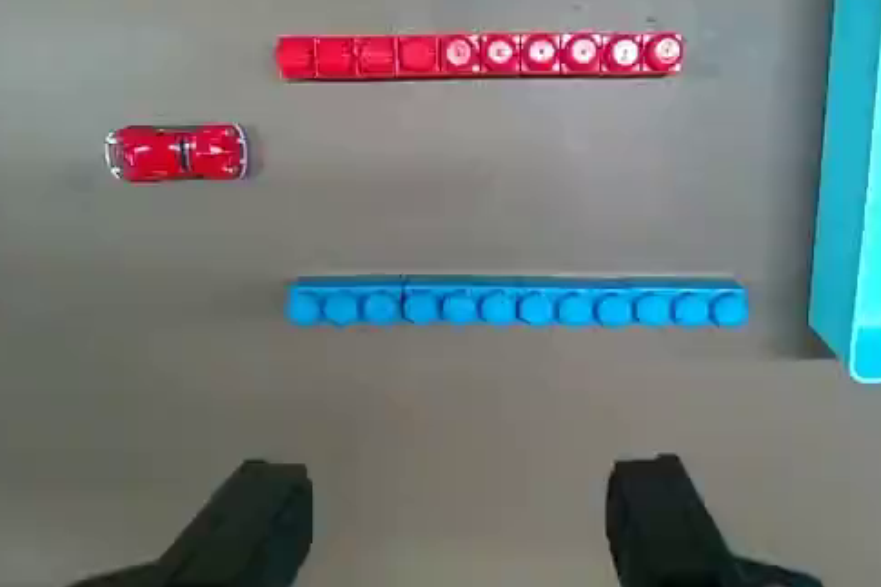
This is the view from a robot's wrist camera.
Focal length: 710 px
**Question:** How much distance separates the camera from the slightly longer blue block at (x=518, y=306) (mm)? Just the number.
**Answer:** 571

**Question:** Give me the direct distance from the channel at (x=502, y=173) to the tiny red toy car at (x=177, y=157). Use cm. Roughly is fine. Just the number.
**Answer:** 26

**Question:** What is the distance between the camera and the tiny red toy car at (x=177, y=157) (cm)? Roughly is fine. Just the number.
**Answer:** 56

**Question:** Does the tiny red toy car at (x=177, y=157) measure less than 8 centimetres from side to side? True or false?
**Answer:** true

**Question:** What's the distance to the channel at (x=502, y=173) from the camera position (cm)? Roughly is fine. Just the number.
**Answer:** 60

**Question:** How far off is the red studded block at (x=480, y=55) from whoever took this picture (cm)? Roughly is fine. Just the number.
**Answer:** 53

